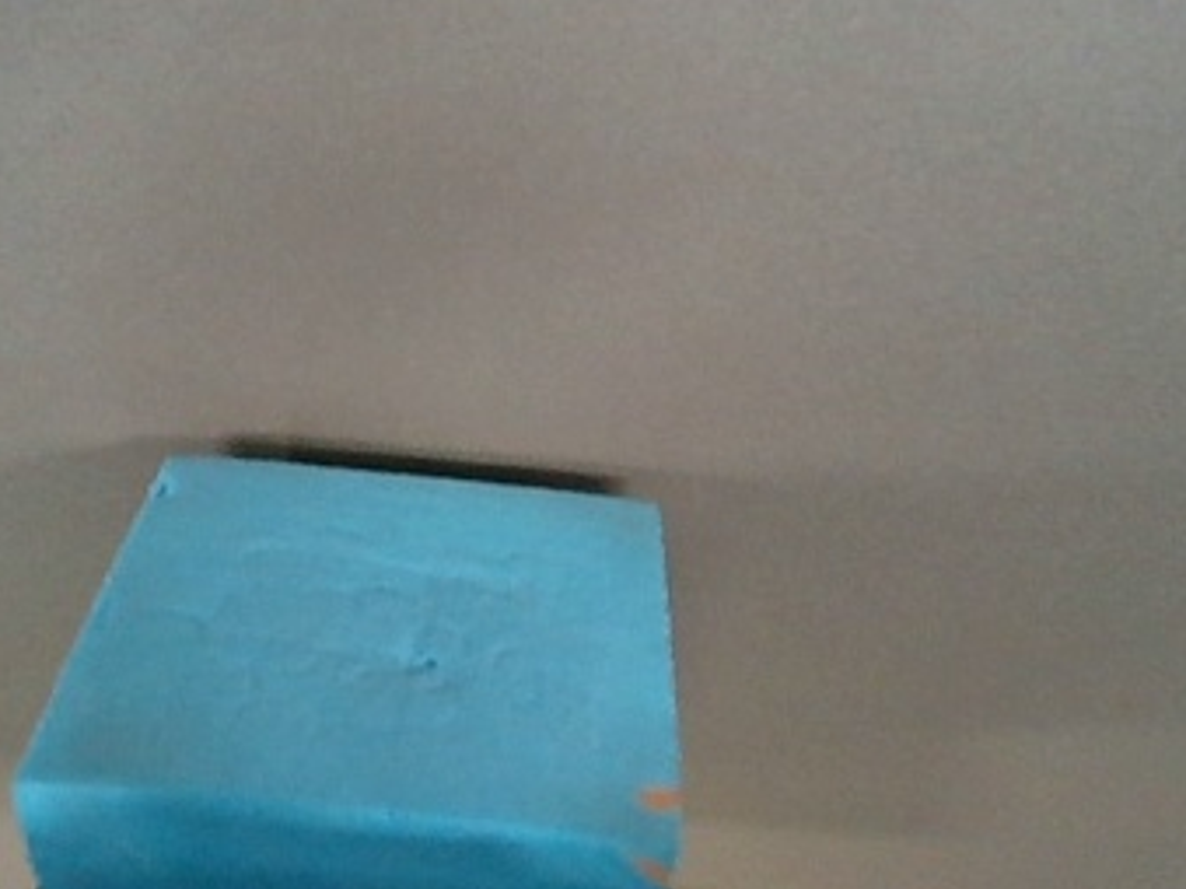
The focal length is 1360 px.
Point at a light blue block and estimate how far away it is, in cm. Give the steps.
Location: (348, 785)
Edge pixels: (20, 806), (667, 870)
Size in pixels = sqrt((667 - 20)**2 + (870 - 806)**2) = 650 px
Real size ~ 5.9 cm
Depth = focal length * real size / size in pixels = 1360 * 5.9 / 650 = 12.3 cm
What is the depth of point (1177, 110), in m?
0.146
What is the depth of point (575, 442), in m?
0.173
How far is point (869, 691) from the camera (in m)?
0.191
